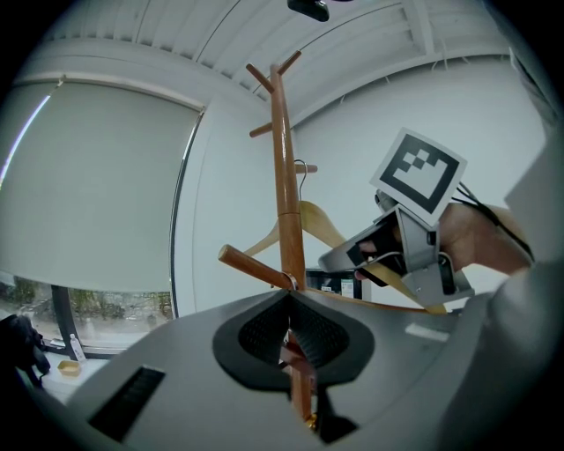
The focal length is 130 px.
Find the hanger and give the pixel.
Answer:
[322, 225]

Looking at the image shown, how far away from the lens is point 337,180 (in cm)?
118.4

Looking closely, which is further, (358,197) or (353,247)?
(358,197)

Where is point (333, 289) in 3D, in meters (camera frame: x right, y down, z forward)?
(0.289, 0.381, 0.710)

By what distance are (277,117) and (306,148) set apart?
1.49 meters

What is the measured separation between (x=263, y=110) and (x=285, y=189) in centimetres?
175.3

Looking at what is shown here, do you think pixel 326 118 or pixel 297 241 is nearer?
pixel 297 241

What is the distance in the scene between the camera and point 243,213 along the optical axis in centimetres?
99.9

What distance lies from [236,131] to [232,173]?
19.28 inches

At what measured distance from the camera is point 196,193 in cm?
77.4

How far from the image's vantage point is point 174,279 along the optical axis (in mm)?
734

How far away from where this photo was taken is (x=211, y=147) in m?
0.88

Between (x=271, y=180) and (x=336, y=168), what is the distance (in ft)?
2.13

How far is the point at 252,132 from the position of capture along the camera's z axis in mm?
281

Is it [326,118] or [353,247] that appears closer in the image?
[353,247]

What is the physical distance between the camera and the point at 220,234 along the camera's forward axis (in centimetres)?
84.6

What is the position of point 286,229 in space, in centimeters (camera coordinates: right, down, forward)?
(0.3, 0.6, 17.2)

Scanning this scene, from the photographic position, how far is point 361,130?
3.352ft
